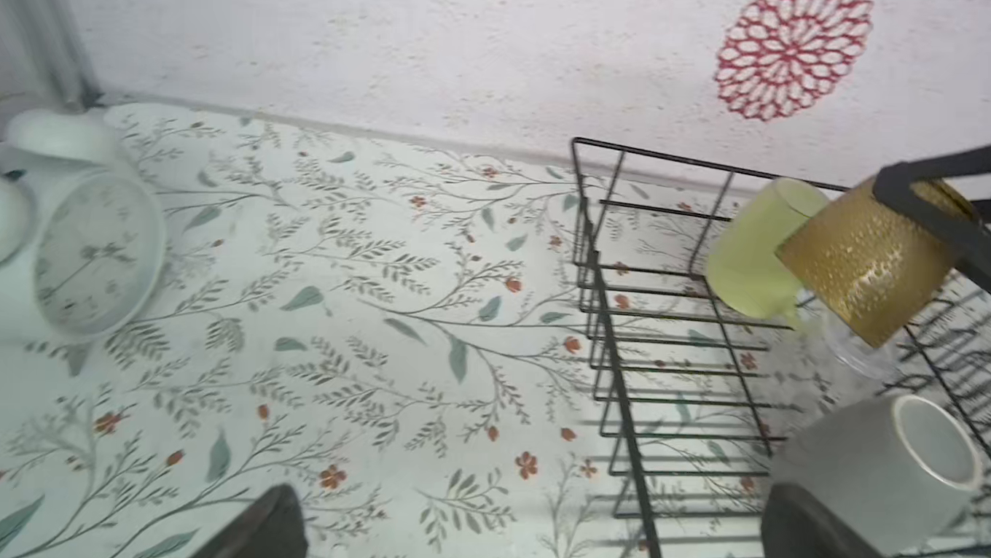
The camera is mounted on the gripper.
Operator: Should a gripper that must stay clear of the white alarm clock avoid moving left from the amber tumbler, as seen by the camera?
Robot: Yes.
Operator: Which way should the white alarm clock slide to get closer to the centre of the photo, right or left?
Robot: Right.
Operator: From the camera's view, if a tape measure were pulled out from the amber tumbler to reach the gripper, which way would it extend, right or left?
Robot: Left.
